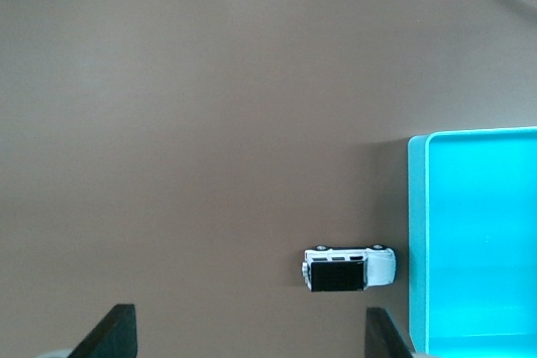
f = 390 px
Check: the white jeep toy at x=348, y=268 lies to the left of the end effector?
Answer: no
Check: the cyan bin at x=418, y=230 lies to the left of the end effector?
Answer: no
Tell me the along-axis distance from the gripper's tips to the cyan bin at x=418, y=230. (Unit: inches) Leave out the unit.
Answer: 13.0
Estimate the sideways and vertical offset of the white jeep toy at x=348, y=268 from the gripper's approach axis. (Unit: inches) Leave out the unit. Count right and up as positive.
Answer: (4.1, -4.3)
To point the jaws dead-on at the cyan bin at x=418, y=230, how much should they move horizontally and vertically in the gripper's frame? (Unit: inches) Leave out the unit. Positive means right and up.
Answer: (7.5, -2.1)
